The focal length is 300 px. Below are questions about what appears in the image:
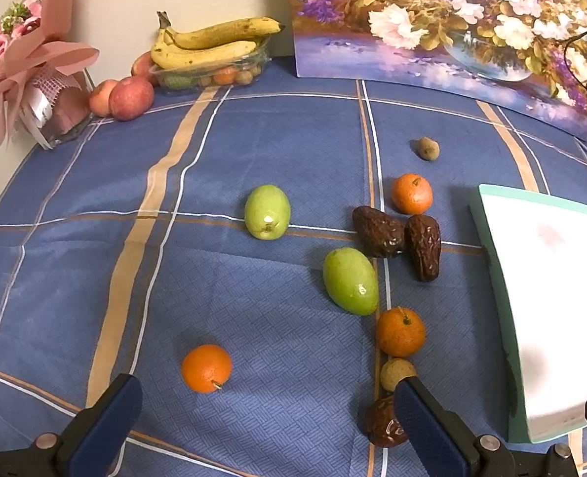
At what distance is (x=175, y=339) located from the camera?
0.698 feet

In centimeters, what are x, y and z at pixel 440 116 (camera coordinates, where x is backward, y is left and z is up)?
(-35.5, -20.0, 17.1)

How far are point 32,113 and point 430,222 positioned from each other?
53.3 cm

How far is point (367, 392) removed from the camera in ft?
0.608

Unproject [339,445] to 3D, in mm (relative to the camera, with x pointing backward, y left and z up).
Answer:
(-165, -34, -135)

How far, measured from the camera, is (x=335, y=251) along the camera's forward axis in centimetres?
21.7

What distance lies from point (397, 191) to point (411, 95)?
23.2cm

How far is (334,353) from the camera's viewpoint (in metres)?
0.203

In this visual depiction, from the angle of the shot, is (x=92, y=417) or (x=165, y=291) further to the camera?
(x=165, y=291)

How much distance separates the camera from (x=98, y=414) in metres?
0.062

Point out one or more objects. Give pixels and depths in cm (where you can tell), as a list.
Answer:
- wrapped bouquet (19, 68)
- orange (206, 368): 17.4 cm

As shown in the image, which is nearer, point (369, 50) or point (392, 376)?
point (392, 376)

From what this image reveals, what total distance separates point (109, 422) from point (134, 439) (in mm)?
154

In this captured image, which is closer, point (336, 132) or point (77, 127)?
point (336, 132)

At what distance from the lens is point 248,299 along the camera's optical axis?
0.753ft

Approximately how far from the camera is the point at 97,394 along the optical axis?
0.186 meters

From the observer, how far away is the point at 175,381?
0.637 feet

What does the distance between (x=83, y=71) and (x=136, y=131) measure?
21.4 centimetres
